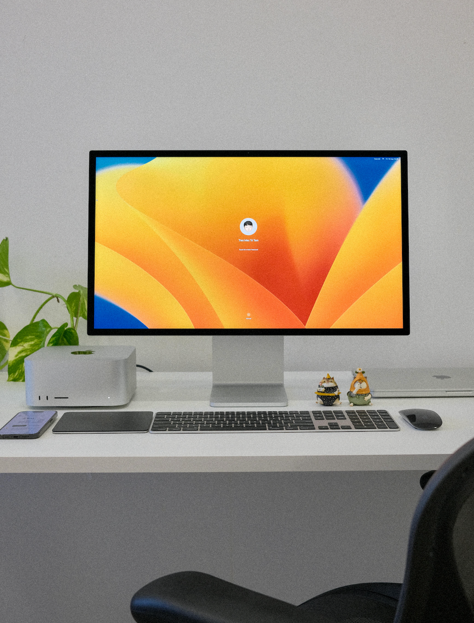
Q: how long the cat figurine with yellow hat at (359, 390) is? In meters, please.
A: about 0.07 m
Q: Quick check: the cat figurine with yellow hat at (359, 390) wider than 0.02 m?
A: yep
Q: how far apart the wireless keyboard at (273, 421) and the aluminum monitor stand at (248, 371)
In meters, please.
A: about 0.19 m
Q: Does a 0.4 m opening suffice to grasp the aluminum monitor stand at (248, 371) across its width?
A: yep
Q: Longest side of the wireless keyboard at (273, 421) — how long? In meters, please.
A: about 0.42 m
